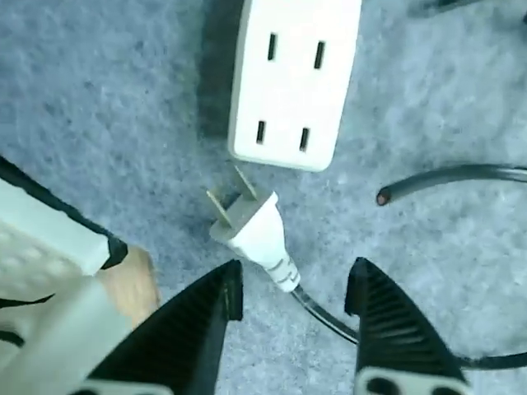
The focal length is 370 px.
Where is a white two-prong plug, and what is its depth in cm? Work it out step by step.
Location: (249, 226)
Opposite edges: (239, 255), (276, 206)
Size in the image = √((276 − 239)² + (255 − 206)²) = 61 px
Actual size ≈ 1.9 cm
Distance from the camera = focal length × actual size / size in the image = 370 × 1.9 / 61 = 11.5 cm
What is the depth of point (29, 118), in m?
0.119
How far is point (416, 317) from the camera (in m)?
0.089
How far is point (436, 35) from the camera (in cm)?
10.4
